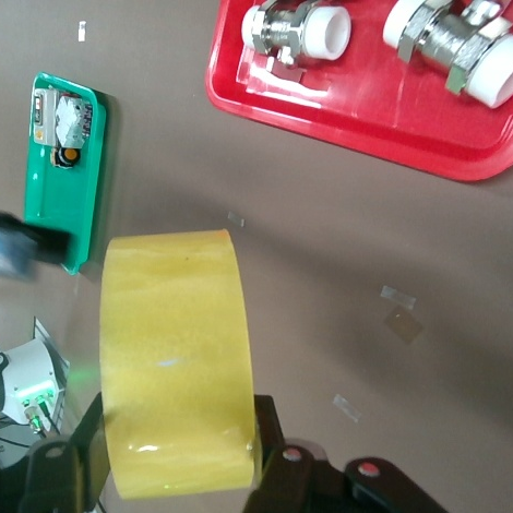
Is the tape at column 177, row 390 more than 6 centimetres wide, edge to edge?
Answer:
no
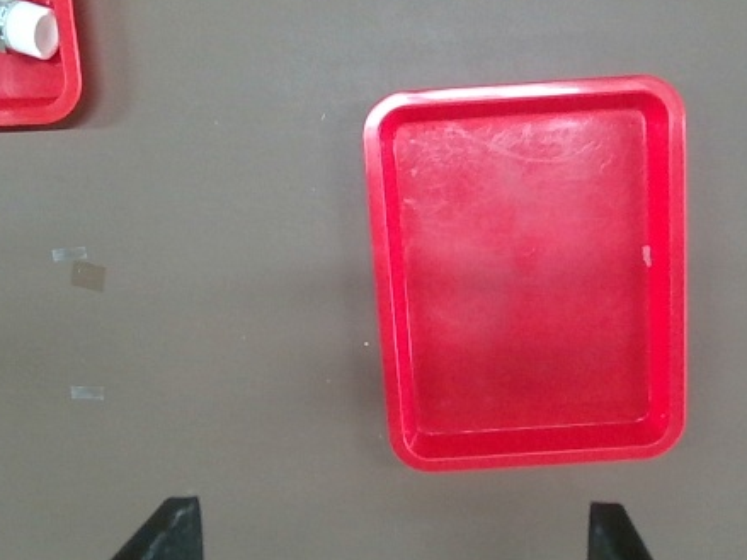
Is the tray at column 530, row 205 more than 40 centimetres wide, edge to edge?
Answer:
no
